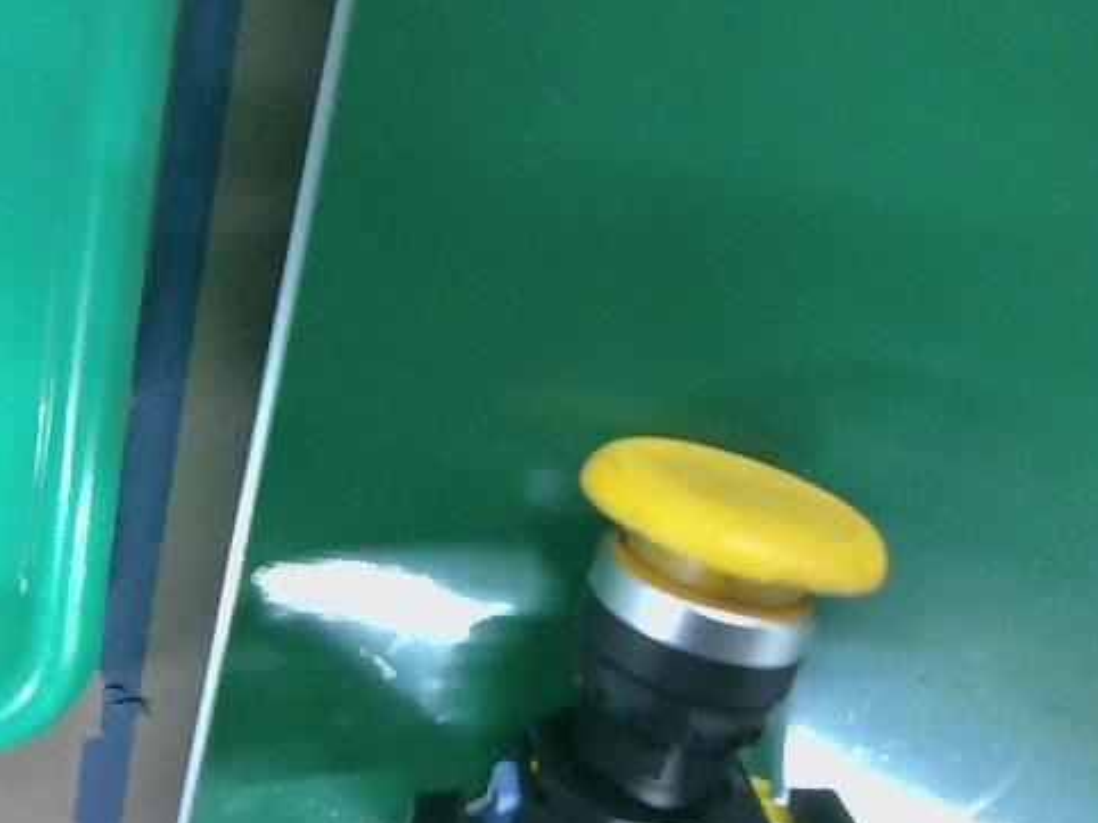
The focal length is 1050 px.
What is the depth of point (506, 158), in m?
0.13
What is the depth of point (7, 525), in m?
0.20
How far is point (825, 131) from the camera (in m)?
0.13
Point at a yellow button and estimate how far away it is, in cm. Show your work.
Position in the image: (720, 520)
Endpoints: (581, 472), (881, 582)
Apparent span = √((881 - 581)² + (582 - 472)²) = 320 px
Real span ≈ 3.9 cm
Distance from the camera = focal length · real span / apparent span = 1050 · 3.9 / 320 = 12.8 cm
